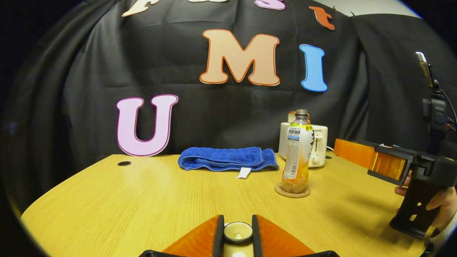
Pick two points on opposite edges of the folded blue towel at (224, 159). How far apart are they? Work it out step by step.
Actual span ≈ 32.3 cm
Edges: (178, 159), (275, 159)
Span in the image = 275 - 178 = 97 px
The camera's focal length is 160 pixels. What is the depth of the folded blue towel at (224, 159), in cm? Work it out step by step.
Distance = focal length × actual span / span in the image = 160 × 32.3 / 97 = 53.3 cm
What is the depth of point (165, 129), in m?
0.62
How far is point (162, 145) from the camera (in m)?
0.63
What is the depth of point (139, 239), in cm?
16.1
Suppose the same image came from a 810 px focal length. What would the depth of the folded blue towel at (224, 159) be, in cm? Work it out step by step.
Distance = focal length × actual span / span in the image = 810 × 32.3 / 97 = 269.7 cm
